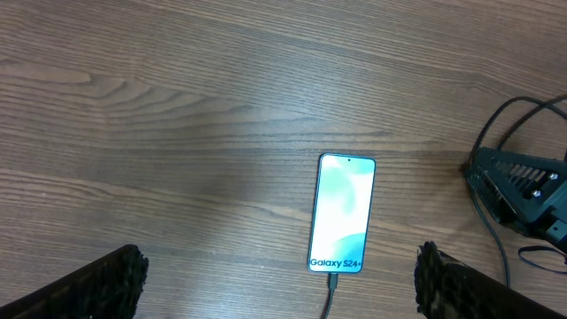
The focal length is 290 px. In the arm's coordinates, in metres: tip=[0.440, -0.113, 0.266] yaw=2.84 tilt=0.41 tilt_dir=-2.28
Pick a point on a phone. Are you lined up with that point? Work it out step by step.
Phone: at (347, 172)
Where the gripper would land: (246, 169)
Offset right in the picture ~ 0.129 m
Offset up in the picture ~ -0.004 m
Picture right, in the arm's axes = (cos(yaw), sin(yaw)) = (cos(2.84), sin(2.84)) = (-0.955, 0.297)
Picture up, in the arm's axes = (-sin(yaw), cos(yaw)) = (-0.297, -0.955)
Move = offset right * picture right + offset up * picture up = 0.129 * (-0.955, 0.297) + (-0.004) * (-0.297, -0.955) = (-0.122, 0.042) m
Goal = tip + move = (0.440, -0.113) + (-0.122, 0.042) = (0.318, -0.071) m
Length of the move = sqrt((-0.122)**2 + 0.042**2) = 0.129 m
Lined up (within 0.02 m)? 0.129 >= 0.02, so no
